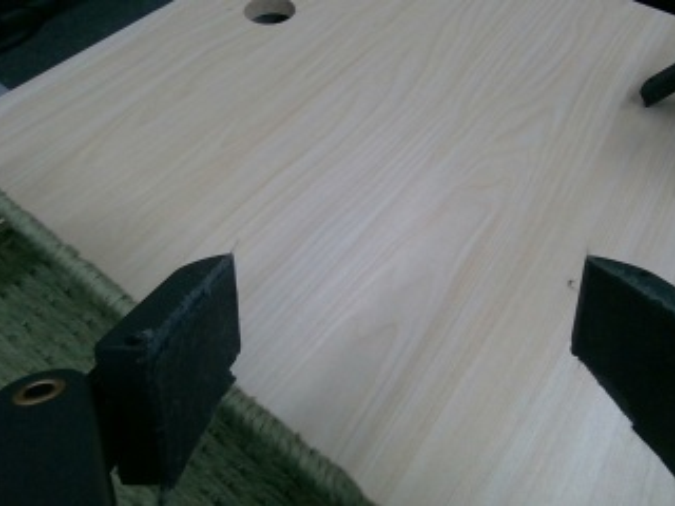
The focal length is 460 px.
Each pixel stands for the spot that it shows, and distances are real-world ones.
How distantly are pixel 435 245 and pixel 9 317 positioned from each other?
0.840ft

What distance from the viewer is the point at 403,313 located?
0.896 feet

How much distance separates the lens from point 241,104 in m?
0.372

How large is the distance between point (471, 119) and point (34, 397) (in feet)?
1.165

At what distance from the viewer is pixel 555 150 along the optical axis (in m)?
0.343

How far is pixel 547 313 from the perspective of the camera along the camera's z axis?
271 millimetres

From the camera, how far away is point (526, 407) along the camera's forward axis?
243 millimetres

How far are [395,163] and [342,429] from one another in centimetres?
19.0

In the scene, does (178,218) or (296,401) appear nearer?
(296,401)

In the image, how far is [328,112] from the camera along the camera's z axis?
14.40 inches

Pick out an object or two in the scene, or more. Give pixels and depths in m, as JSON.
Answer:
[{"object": "light wooden table", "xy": [427, 180], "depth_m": 0.328}]

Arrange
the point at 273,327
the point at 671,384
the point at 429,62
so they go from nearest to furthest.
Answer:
the point at 671,384 → the point at 273,327 → the point at 429,62

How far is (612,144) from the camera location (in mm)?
347

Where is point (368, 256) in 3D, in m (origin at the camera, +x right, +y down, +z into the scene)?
(0.020, 0.002, 0.294)

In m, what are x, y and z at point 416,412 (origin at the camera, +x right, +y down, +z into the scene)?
(0.043, 0.085, 0.243)

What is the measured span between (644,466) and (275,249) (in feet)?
0.786

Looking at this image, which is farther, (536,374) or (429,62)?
(429,62)

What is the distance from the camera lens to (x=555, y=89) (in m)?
0.381
